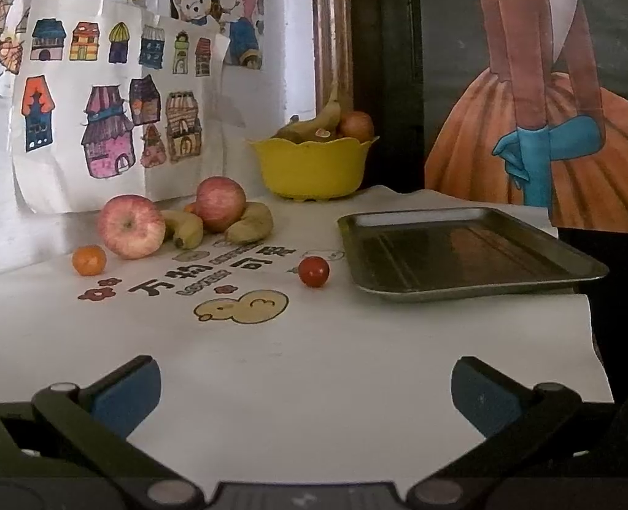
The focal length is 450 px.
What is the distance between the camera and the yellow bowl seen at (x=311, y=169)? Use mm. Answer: Estimated at 699 mm.
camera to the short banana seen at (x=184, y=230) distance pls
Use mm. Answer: It's 469 mm away.
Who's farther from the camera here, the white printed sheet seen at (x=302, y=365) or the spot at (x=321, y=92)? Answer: The spot at (x=321, y=92) is further.
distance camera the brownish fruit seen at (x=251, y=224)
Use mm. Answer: Around 485 mm.
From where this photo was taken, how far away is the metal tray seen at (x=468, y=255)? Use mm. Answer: Depth: 425 mm.
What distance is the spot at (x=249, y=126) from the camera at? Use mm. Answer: It's 780 mm away.
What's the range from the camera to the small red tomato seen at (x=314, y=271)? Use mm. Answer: The camera is 354 mm from the small red tomato seen at (x=314, y=271).
